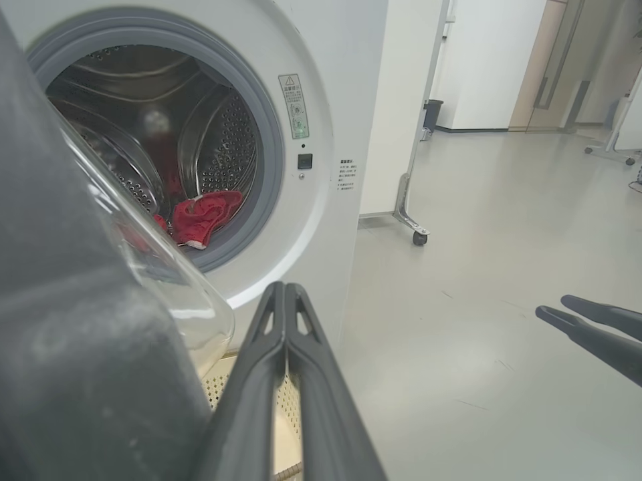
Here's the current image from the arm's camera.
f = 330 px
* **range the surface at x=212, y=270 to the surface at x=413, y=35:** 91.8 centimeters
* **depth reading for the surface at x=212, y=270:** 46.9 centimeters
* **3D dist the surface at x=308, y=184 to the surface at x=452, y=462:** 50.5 centimeters
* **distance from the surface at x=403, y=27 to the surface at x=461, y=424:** 98.9 centimeters
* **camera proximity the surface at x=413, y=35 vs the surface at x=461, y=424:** the surface at x=461, y=424
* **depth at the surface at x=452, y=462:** 56.2 centimeters
